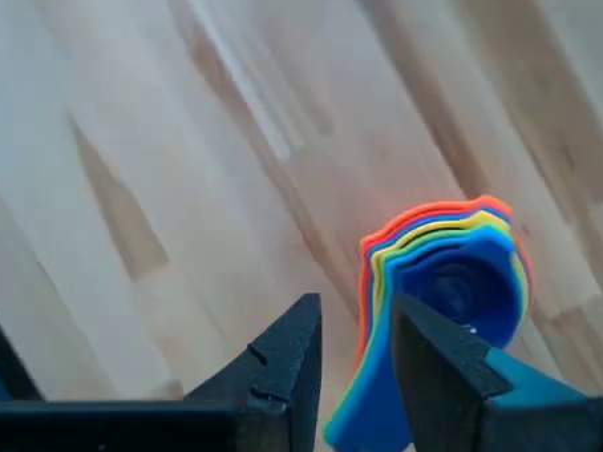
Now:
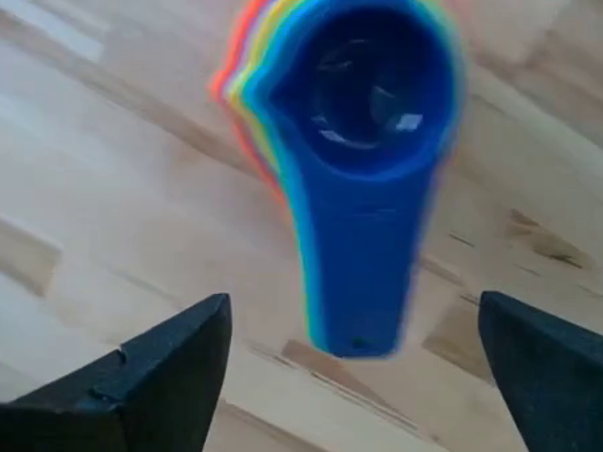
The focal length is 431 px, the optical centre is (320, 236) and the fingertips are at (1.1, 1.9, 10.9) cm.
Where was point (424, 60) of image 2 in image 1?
[501, 304]
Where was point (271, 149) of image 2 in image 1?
[380, 306]
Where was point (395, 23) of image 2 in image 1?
[496, 276]
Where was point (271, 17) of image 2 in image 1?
[424, 230]
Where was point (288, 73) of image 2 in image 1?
[418, 269]
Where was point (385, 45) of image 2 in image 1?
[482, 281]
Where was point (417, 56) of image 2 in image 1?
[497, 300]
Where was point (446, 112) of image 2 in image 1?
[504, 340]
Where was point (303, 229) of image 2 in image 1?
[368, 366]
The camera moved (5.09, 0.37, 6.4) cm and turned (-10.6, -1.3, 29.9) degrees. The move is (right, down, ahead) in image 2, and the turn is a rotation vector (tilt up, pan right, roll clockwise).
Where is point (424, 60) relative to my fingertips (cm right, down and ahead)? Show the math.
In image 1: (501, 304)
Lens distortion: small
With the camera's turn undone = (501, 304) rotated by (10.6, 1.3, -29.9) degrees = (503, 124)
Parallax in x = 503 − 424 = 79 px
Pixels from centre = 503 − 320 = 183 px
Depth = (focal length × move right − pixels from centre × move ahead) ÷ parallax = (431 × 5.09 − 183 × 6.4) ÷ 79 = (2193.79 − 1171.2) ÷ 79 = 1022.59 ÷ 79 = 12.9 cm
Right of the camera = (x − centre x) × depth ÷ focal length = (424 − 320) × 12.9 ÷ 431 = 3.1 cm
Down from the camera = (y − centre y) × depth ÷ focal length = (60 − 236) × 12.9 ÷ 431 = -5.3 cm
From the fingertips = (right, down, depth) − fingertips = (3.1, -5.3, 12.9) − (1.1, 1.9, 10.9) = (2.0, -7.2, 2.0) cm
Between the fingers? no
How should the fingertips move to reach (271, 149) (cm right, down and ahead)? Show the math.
In image 1: (380, 306)
Lens distortion: small
With the camera's turn undone = (380, 306) rotated by (10.6, 1.3, -29.9) degrees = (396, 188)
Parallax in x = 396 − 271 = 125 px
Pixels from centre = 396 − 320 = 76 px
Depth = (focal length × move right − pixels from centre × move ahead) ÷ parallax = (431 × 5.09 − 76 × 6.4) ÷ 125 = (2193.79 − 486.4) ÷ 125 = 1707.39 ÷ 125 = 13.7 cm
Right of the camera = (x − centre x) × depth ÷ focal length = (271 − 320) × 13.7 ÷ 431 = -1.6 cm
Down from the camera = (y − centre y) × depth ÷ focal length = (149 − 236) × 13.7 ÷ 431 = -2.8 cm
From the fingertips = (right, down, depth) − fingertips = (-1.6, -2.8, 13.7) − (1.1, 1.9, 10.9) = (-2.7, -4.7, 2.8) cm
Between the fingers? no
